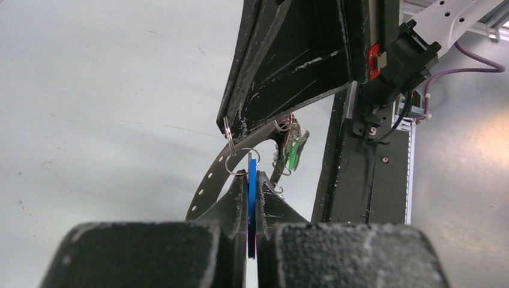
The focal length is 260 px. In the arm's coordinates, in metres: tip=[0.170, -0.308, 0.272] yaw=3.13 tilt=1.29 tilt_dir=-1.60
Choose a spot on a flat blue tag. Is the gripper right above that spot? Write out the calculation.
Flat blue tag: at (252, 198)
Going straight down, the gripper lands at: (244, 228)
Offset right in the picture ≈ -0.003 m
Offset up in the picture ≈ -0.022 m (measured in the arm's xy plane; from this camera angle, the point appears above the landing spot)
Picture right, in the arm's axes = (cos(yaw), sin(yaw)) = (cos(3.13), sin(3.13)) = (-1.000, 0.012)
Picture up, in the arm's axes = (-sin(yaw), cos(yaw)) = (-0.012, -1.000)
Move = offset right · picture right + offset up · picture up = -0.003 · (-1.000, 0.012) + (-0.022) · (-0.012, -1.000) = (0.003, 0.022) m
New position = tip + move = (0.170, -0.308) + (0.003, 0.022) = (0.173, -0.286) m
Distance to move = √(0.003² + 0.022²) = 0.022 m
Lined up (within 0.02 m)? 0.022 ≥ 0.02, so no
